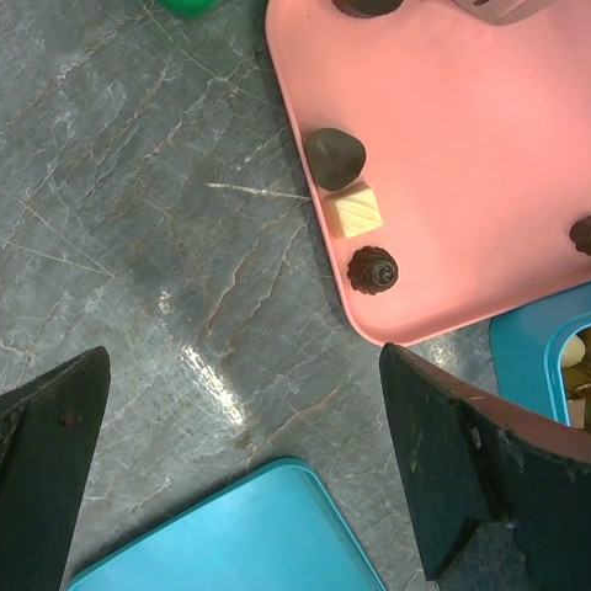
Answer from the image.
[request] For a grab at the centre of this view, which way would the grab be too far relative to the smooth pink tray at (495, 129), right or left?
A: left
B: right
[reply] A: left
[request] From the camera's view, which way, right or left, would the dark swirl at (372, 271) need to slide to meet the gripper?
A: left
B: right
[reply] A: left
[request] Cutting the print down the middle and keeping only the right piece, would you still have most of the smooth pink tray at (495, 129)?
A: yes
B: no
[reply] A: yes
